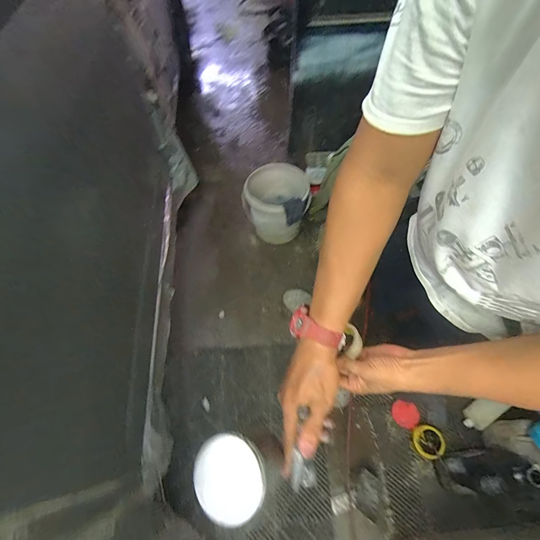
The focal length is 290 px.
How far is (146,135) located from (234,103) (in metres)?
0.96

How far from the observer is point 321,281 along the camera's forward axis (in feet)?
1.23

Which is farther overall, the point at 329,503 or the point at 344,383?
the point at 329,503

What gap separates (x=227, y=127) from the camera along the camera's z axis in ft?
6.17

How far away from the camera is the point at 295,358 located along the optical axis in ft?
1.30

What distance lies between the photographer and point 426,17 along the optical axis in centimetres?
21.2

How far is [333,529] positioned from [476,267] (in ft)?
3.62

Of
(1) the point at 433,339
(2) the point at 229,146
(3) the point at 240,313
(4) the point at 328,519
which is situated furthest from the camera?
(2) the point at 229,146

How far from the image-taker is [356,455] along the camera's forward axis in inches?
42.47

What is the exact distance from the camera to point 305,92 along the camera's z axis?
3.909 ft

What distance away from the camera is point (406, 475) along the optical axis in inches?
41.31

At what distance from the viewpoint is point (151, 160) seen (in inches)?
50.50

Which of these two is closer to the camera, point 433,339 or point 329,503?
point 433,339

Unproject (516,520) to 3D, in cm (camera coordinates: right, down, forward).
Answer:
(79.8, 81.2, 92.7)

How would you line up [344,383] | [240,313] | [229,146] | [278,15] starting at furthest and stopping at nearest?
[278,15] > [229,146] > [240,313] > [344,383]

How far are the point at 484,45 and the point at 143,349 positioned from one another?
124.7cm

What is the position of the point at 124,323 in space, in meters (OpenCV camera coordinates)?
(-0.560, 0.206, 1.099)

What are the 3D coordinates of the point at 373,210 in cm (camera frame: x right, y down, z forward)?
(12.1, -6.9, 33.5)

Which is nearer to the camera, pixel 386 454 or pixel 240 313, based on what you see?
pixel 386 454

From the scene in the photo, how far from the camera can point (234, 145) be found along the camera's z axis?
1834 millimetres

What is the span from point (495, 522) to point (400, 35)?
139.6cm

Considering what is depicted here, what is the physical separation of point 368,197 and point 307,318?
17.6cm

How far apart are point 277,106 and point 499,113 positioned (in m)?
1.99
